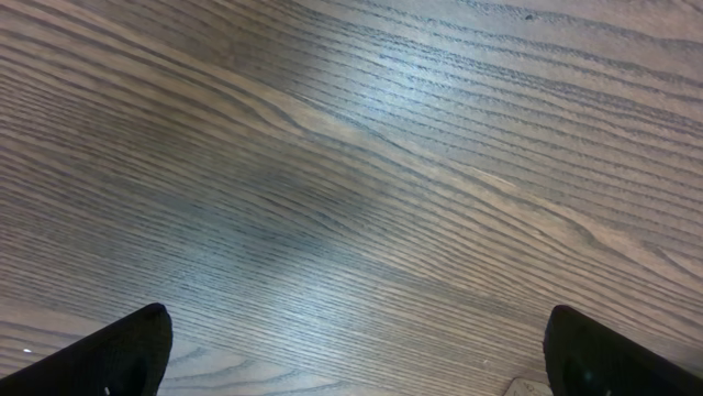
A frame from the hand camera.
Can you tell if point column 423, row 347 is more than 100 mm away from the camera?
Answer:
yes
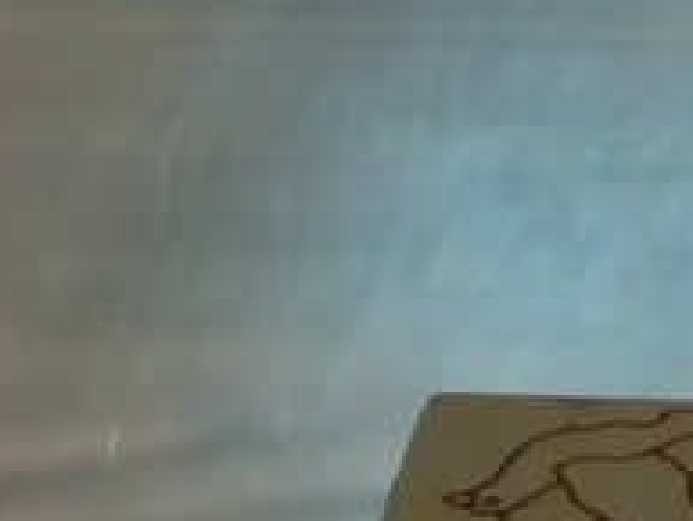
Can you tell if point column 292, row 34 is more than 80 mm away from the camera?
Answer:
yes
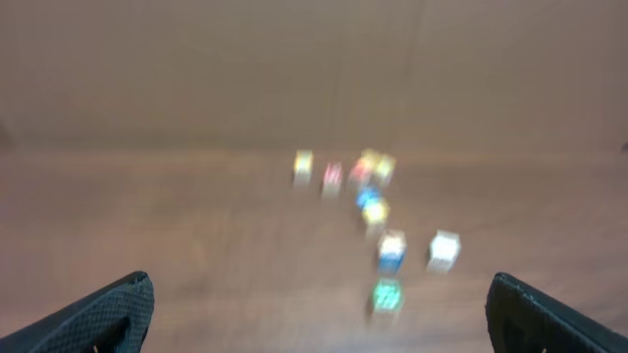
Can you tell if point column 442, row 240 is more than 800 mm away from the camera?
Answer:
no
